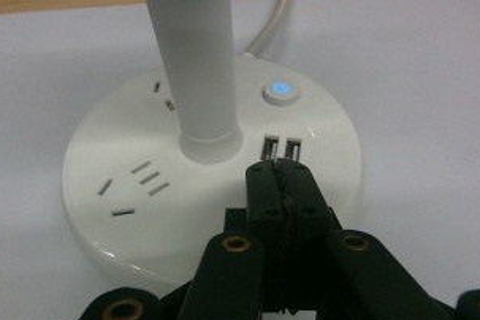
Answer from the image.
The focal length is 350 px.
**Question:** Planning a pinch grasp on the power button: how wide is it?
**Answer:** 0.016 m

